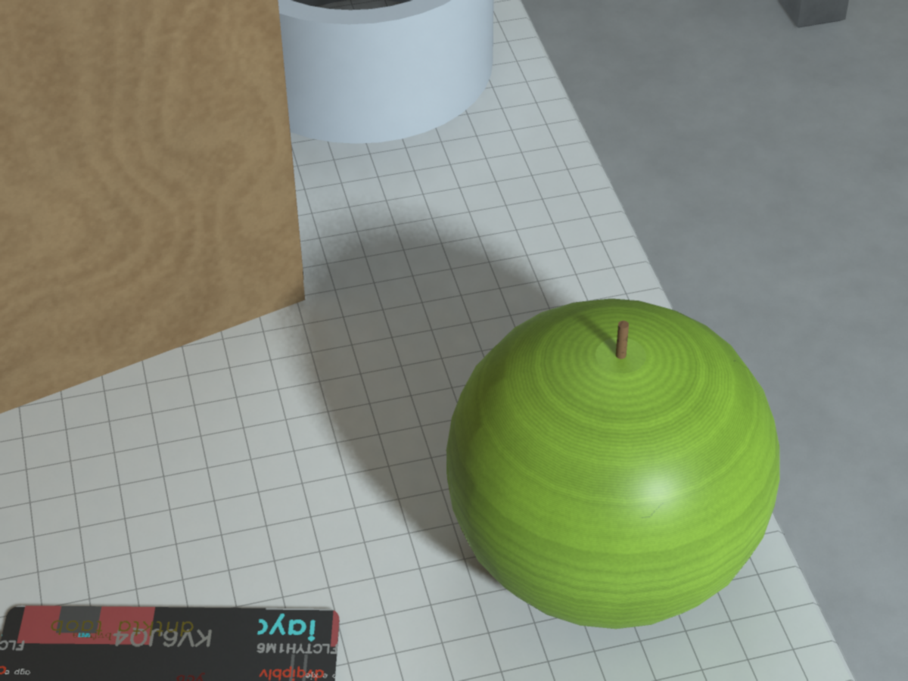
(1) The surface at (659, 440) closer than the surface at (173, 410)?
Solution: yes
(2) From the camera, how far is the surface at (666, 25)? A rough figure will do. Don't use digits.
Solution: one thousand eight hundred thirty-six millimetres
(3) distance from camera to the surface at (163, 147)? A rough figure will do. Don't use digits.
Solution: four hundred seventy-five millimetres
(4) Tell me the distance between the camera and the surface at (322, 117). A rough figure will do. Don't use digits.
Solution: five hundred eighty-seven millimetres
(5) dist the surface at (173, 410) to the surface at (322, 117)? A rough figure will do. Don't use digits.
Solution: one hundred twenty-eight millimetres
(6) distance from camera to the surface at (729, 603)? A rough figure will do. Don't use digits.
Solution: four hundred fifty-nine millimetres
(7) Could you estimate how far the surface at (51, 66) is from the camera? A rough figure will do. Don't use digits.
Solution: four hundred forty-one millimetres
(8) I'm wondering how far the surface at (51, 66) is from the surface at (163, 147). A rough figure will do. Don't use digits.
Solution: forty-four millimetres
